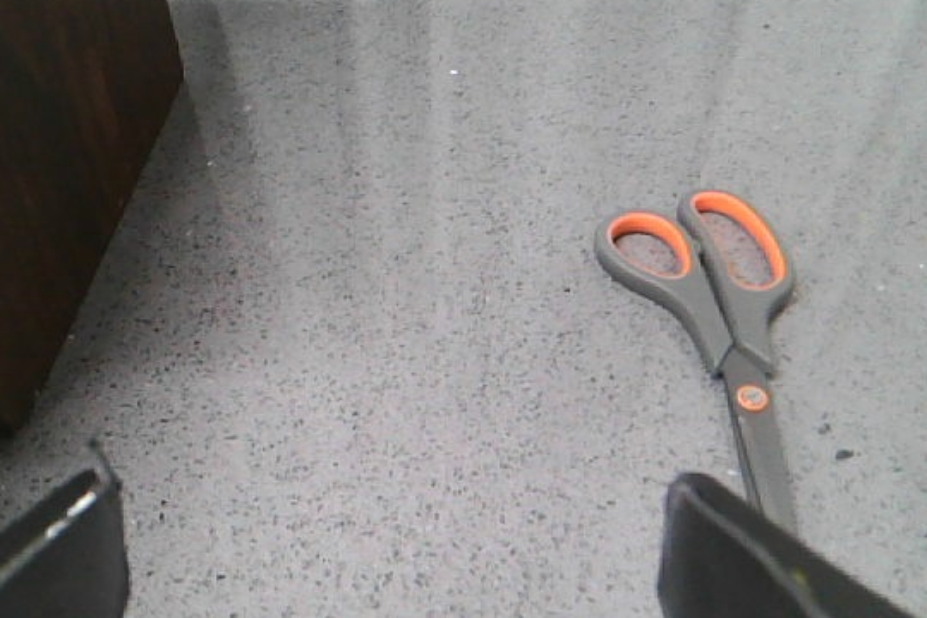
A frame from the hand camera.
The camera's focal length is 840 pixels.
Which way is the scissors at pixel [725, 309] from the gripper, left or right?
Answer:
right
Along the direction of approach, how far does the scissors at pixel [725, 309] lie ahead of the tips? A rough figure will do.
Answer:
22cm
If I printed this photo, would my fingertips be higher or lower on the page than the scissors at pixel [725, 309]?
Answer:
lower
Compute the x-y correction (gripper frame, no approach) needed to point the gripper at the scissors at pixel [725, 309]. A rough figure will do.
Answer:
right: 13cm / down: 5cm
